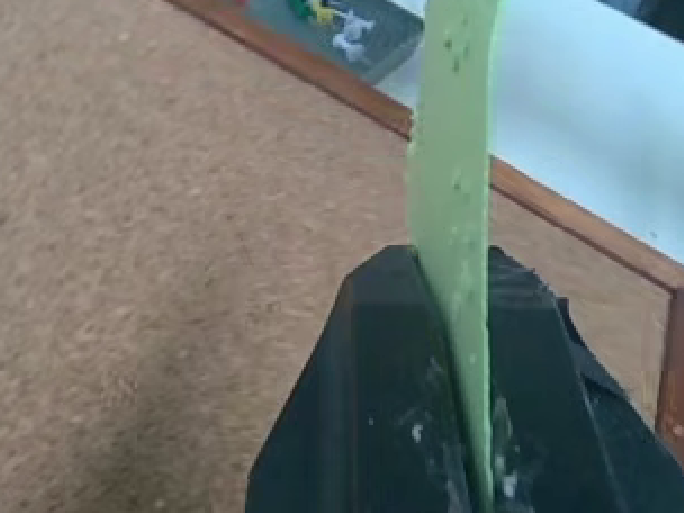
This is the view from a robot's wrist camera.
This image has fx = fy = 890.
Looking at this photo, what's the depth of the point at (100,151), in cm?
23.2 cm
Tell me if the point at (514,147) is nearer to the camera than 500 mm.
yes
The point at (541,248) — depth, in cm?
27.9 cm
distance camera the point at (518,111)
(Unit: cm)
35.2 cm
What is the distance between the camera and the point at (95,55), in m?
0.267 m
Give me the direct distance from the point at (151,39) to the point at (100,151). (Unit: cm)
7.0 cm
